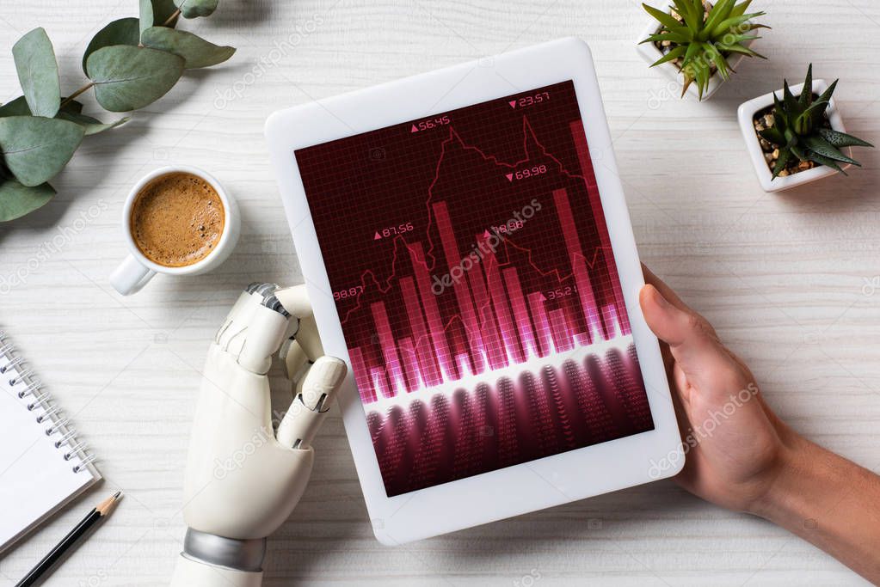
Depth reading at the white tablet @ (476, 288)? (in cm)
43 cm.
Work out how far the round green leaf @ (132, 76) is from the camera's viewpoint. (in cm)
48 cm.
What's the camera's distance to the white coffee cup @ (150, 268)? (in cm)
47 cm.
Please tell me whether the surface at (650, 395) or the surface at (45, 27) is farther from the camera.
The surface at (45, 27).
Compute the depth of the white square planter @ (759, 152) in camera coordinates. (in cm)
48 cm.
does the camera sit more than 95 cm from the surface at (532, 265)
No.
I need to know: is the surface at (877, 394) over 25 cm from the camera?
Yes.
